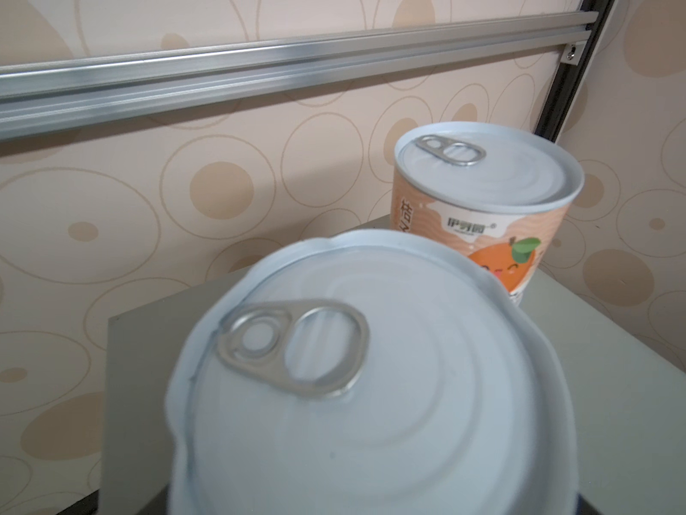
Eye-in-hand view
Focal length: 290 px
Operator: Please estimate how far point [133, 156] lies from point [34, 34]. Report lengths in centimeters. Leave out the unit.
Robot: 7.8
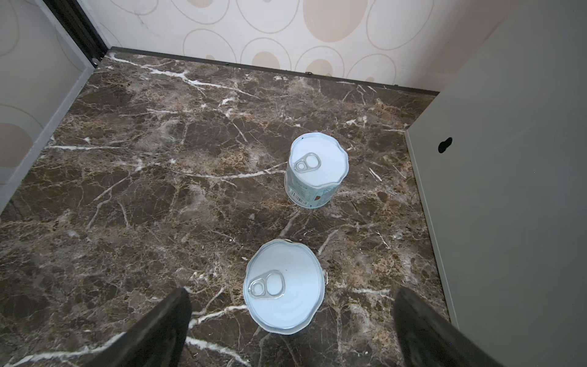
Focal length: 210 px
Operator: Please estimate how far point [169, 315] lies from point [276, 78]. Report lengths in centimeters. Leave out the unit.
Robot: 38.8
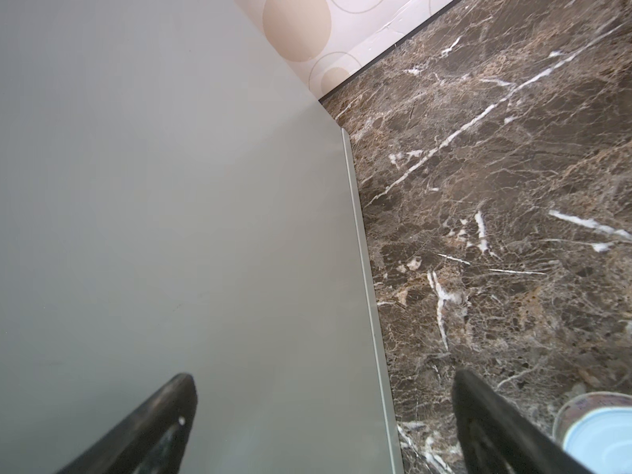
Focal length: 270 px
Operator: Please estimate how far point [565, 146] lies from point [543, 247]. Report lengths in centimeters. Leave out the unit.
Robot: 9.2
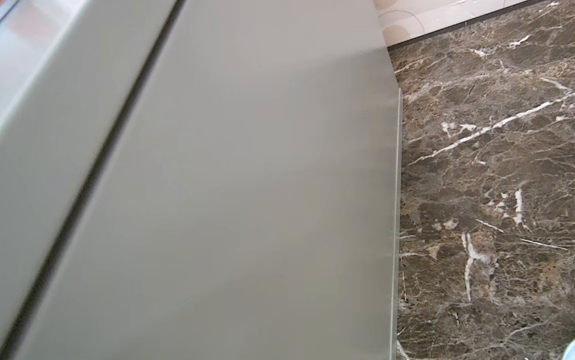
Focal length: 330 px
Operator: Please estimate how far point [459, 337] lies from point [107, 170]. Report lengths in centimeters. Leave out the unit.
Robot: 33.4
